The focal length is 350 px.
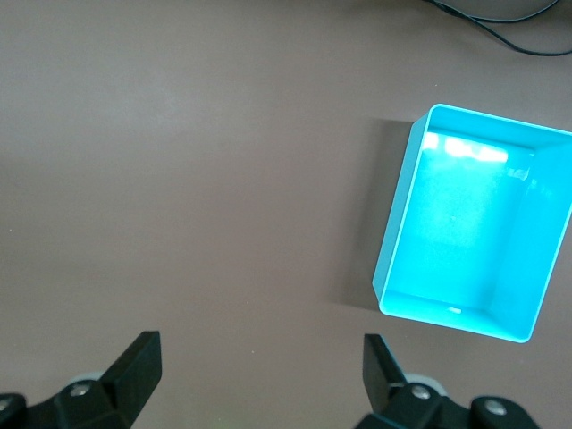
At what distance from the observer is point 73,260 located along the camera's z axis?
2.092 feet

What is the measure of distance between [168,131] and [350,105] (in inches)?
12.60

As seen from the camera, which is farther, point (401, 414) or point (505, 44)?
point (505, 44)

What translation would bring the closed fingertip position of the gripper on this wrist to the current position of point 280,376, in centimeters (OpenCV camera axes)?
(-0.4, 24.6, 49.2)

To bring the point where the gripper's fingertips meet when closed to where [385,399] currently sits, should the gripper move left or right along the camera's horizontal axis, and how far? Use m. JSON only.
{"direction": "right", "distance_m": 0.043}

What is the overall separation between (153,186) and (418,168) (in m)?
0.47

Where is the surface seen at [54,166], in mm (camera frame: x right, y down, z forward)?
(-422, -89, 617)

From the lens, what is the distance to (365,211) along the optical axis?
613 mm

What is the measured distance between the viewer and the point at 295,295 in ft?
2.08

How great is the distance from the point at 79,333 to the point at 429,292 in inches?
25.99

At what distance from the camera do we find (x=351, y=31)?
57.7 cm

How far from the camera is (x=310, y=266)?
628 millimetres

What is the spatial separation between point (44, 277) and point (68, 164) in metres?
0.22

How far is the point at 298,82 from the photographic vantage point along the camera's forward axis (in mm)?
590

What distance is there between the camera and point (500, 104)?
0.59 metres

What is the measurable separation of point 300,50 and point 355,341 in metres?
0.53

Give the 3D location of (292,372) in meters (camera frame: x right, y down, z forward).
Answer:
(0.009, 0.297, 0.654)

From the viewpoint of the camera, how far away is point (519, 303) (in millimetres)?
548

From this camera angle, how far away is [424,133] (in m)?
0.48

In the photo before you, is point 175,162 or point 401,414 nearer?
point 401,414

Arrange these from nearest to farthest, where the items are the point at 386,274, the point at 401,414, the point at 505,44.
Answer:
the point at 401,414, the point at 386,274, the point at 505,44

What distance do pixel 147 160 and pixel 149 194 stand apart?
6.0 cm

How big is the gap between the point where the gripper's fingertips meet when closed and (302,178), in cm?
46.4

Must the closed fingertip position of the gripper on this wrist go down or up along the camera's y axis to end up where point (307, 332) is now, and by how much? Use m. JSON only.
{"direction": "down", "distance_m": 0.156}

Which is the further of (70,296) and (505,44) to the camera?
(70,296)

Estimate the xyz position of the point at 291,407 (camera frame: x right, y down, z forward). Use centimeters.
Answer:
(0.7, 36.9, 66.3)

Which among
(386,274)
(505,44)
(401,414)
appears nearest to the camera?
(401,414)
